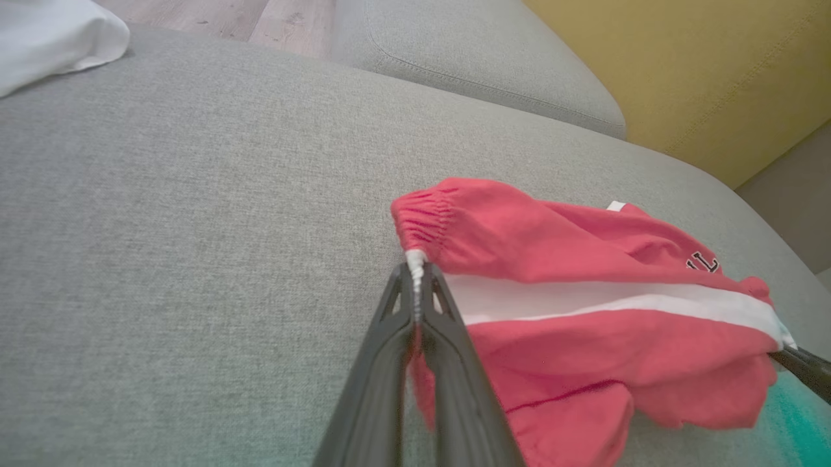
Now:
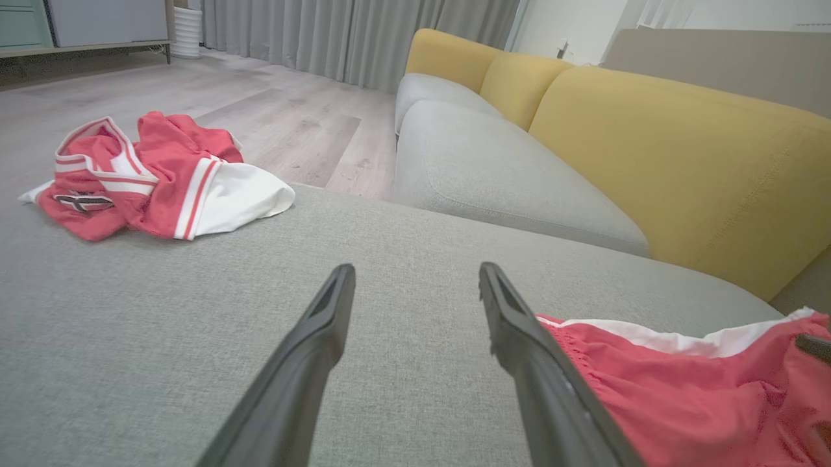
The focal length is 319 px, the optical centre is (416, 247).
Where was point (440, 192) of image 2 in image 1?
[385, 48]
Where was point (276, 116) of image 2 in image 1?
out of view
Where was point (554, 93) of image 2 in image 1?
out of view
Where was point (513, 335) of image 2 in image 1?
on the gripper
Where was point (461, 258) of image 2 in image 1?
[405, 137]
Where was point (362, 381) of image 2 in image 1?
[218, 351]
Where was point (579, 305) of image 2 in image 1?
[560, 202]
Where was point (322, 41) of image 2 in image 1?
out of view
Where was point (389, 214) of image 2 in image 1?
[298, 69]
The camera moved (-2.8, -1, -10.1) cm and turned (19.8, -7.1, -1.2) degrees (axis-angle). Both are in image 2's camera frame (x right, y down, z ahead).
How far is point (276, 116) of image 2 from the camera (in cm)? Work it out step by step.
In image 1: out of view, so can't triangulate
Depth by eye ~ 184.6 cm
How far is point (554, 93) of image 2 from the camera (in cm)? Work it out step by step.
In image 1: out of view, so can't triangulate
Depth by eye ~ 141.7 cm
